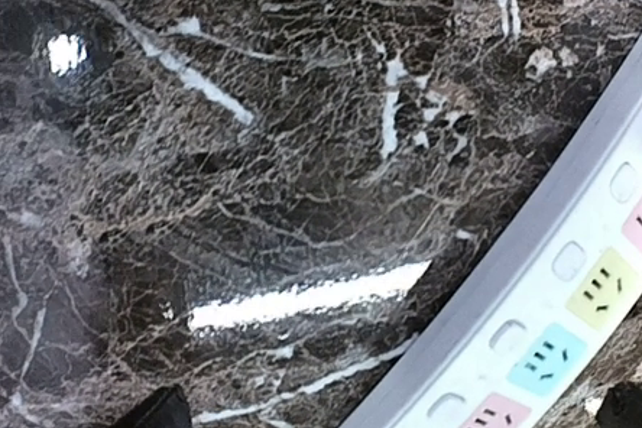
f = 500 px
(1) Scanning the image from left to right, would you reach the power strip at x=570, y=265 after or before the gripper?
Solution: after
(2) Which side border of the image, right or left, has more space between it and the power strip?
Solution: left
